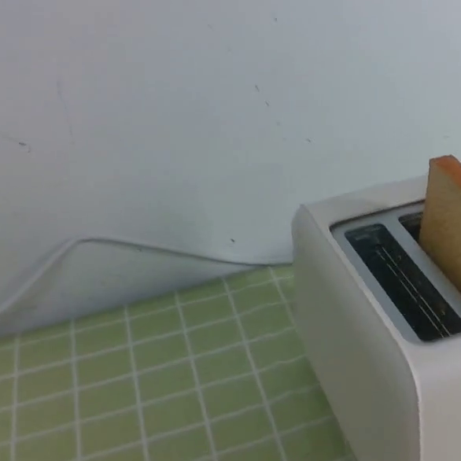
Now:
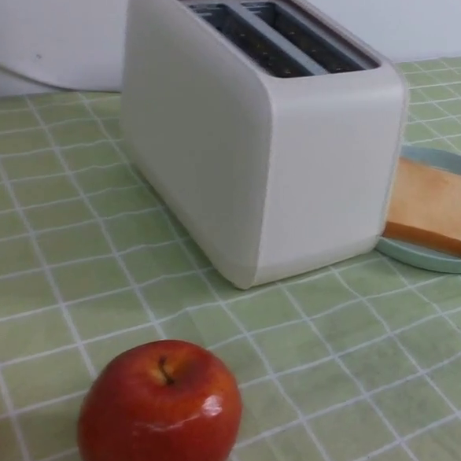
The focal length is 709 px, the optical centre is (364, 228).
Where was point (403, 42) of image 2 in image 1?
out of view
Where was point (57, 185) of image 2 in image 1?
[241, 390]
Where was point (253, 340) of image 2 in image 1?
out of view
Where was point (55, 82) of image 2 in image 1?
[249, 259]
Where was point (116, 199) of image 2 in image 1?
[294, 405]
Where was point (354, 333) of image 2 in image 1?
out of view
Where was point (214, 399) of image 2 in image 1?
out of view
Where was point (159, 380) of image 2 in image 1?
out of view
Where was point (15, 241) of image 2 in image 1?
out of view
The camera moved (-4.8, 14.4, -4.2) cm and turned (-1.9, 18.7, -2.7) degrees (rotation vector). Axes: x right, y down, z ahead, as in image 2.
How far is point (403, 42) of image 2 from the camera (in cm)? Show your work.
In image 1: out of view, so can't triangulate
Depth: about 95.8 cm
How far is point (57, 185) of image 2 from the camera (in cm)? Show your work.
In image 1: (241, 390)
Lens distortion: small
Corrected for the turn = (241, 390) rotated by (1.9, -18.7, 2.7) degrees = (-28, 371)
Disparity in y = 371 - 185 = 186 px
Pixels from centre = 371 - 228 = 143 px
Depth = (focal length * move down - pixels from centre * move ahead) / disparity = (709 * 14.4 - 143 * (-4.2)) / 186 = (10209.6 - (-600.6)) / 186 = 10810.2 / 186 = 58.1 cm
